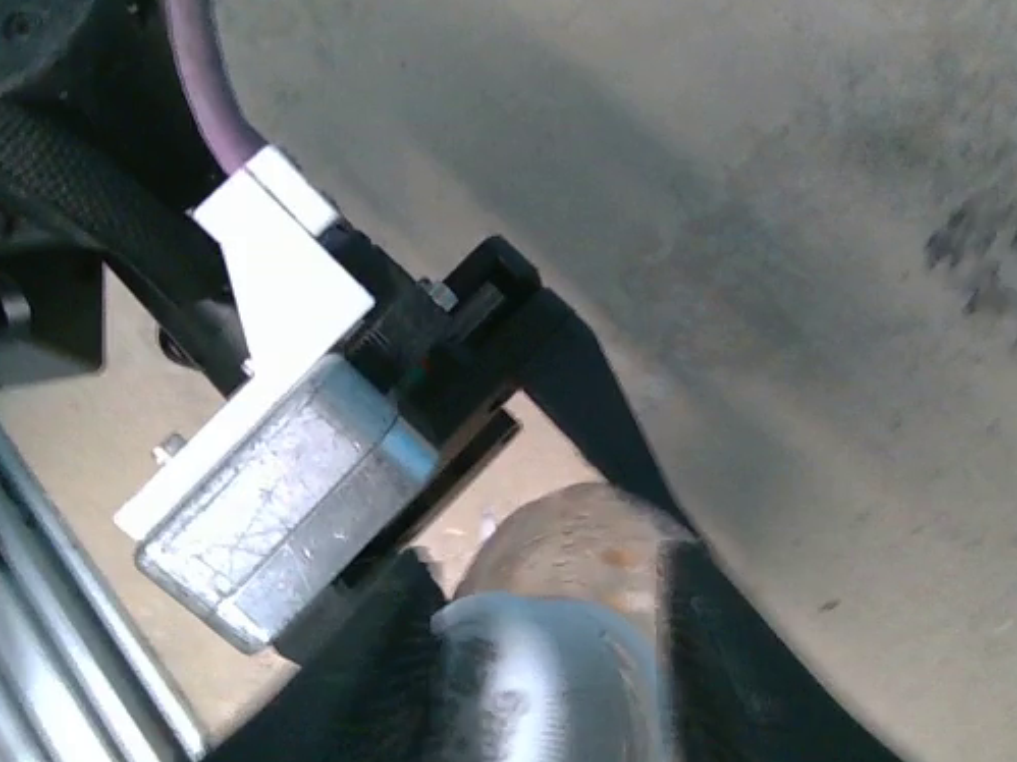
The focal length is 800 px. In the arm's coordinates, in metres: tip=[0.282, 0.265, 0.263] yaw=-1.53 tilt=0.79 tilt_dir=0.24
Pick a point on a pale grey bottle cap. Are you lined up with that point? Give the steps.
Pale grey bottle cap: at (549, 710)
Where the gripper would land if lowered vertically: (552, 587)
Gap right in the image: about 0.002 m
Gap up in the image: about -0.012 m
Image right, in the arm's axes = (cos(yaw), sin(yaw)) = (cos(-1.53), sin(-1.53)) = (0.041, -0.999)
Image up, in the arm's axes = (-sin(yaw), cos(yaw)) = (0.999, 0.041)
Move = gap right * image right + gap up * image up = 0.002 * (0.041, -0.999) + (-0.012) * (0.999, 0.041) = (-0.012, -0.002) m
Goal = tip + move = (0.282, 0.265) + (-0.012, -0.002) = (0.270, 0.263) m
Length of the move = sqrt((-0.012)^2 + (-0.002)^2) = 0.012 m
Lined up (within 0.02 m)? 0.012 < 0.02, so yes
